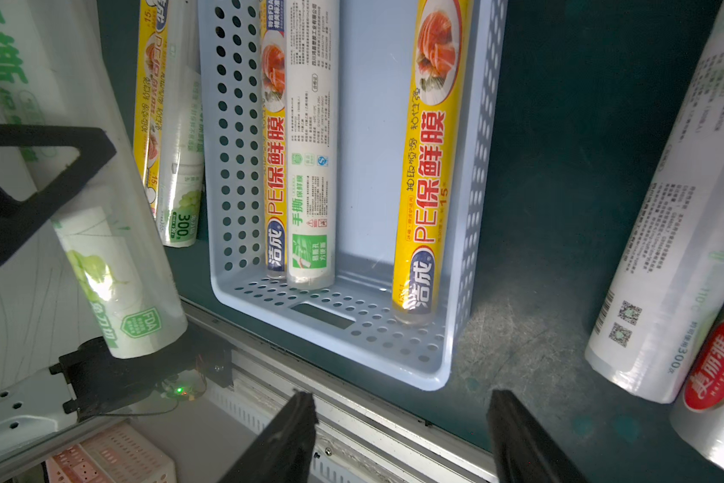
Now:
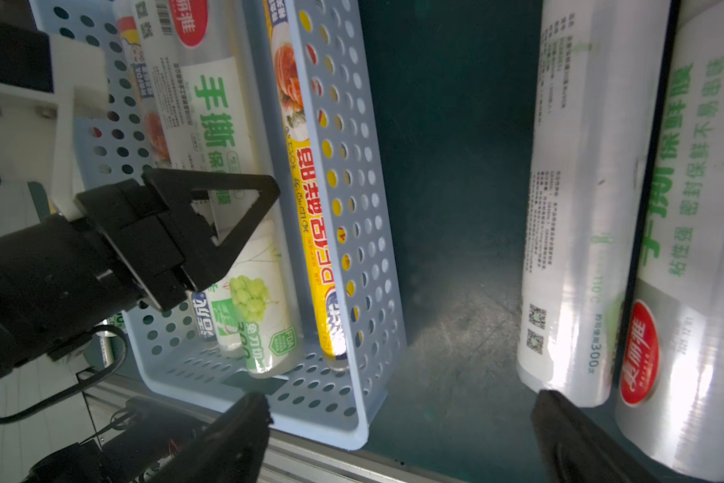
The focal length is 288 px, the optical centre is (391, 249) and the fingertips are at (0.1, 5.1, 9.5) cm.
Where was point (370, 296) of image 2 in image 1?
[462, 262]
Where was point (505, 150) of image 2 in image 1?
[618, 160]
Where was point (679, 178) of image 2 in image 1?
out of view
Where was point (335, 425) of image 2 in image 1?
[412, 366]
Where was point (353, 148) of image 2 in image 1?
[482, 122]
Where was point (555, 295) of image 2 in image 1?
[656, 297]
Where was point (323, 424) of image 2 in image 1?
[401, 363]
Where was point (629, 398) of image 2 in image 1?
[693, 404]
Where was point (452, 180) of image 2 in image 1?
[558, 175]
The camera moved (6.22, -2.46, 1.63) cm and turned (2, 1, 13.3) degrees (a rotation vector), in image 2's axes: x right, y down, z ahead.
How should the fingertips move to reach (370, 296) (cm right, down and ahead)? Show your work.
Match in image 1: (462, 262)
Lens distortion: small
Without the rotation = (462, 262) rotated by (-2, -1, -13.3) degrees = (459, 256)
Shift in x = 459 - 370 = 89 px
Pixels from centre = 459 - 391 = 68 px
Depth = (focal length * move right - pixels from centre * move ahead) / shift = (288 * 6.22 - 68 * 1.63) / 89 = (1791.36 - 110.84) / 89 = 1680.52 / 89 = 18.9 cm
Right of the camera ≈ -1.4 cm
Down from the camera ≈ 2.9 cm
From the fingertips = (right, down, depth) - fingertips = (-1.4, 2.9, 18.9) - (0.1, 5.1, 9.5) = (-1.5, -2.2, 9.4) cm
Between the fingers? no
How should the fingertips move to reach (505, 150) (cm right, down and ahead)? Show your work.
Match in image 1: (618, 160)
Lens distortion: small
Without the rotation = (618, 160) rotated by (-2, -1, -13.3) degrees = (583, 124)
Shift in x = 583 - 505 = 78 px
Pixels from centre = 583 - 391 = 192 px
Depth = (focal length * move right - pixels from centre * move ahead) / shift = (288 * 6.22 - 192 * 1.63) / 78 = (1791.36 - 312.96) / 78 = 1478.4 / 78 = 19.0 cm
Right of the camera ≈ 7.5 cm
Down from the camera ≈ -6.1 cm
From the fingertips = (right, down, depth) - fingertips = (7.5, -6.1, 19.0) - (0.1, 5.1, 9.5) = (7.4, -11.2, 9.5) cm
Between the fingers? no
